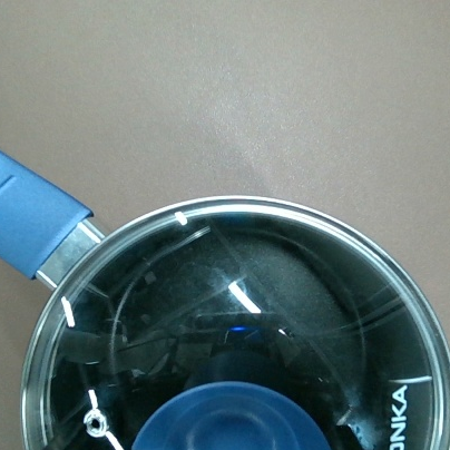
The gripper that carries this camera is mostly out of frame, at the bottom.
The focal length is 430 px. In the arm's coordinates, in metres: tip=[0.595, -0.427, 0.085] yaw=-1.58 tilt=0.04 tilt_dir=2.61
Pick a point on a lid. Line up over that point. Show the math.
Lid: at (262, 292)
Going straight down, the gripper lands at: (210, 435)
Offset right in the picture ≈ 0.022 m
Offset up in the picture ≈ 0.050 m
Picture right, in the arm's axes = (cos(yaw), sin(yaw)) = (cos(-1.58), sin(-1.58)) = (-0.009, -1.000)
Picture up, in the arm's axes = (-sin(yaw), cos(yaw)) = (1.000, -0.009)
Move = offset right × picture right + offset up × picture up = 0.022 × (-0.009, -1.000) + 0.050 × (1.000, -0.009) = (0.050, -0.022) m
Goal = tip + move = (0.595, -0.427) + (0.050, -0.022) = (0.645, -0.449) m
Length of the move = √(0.050² + (-0.022)²) = 0.055 m
Lined up before moving (within 0.02 m)? 0.055 ≥ 0.02, so no
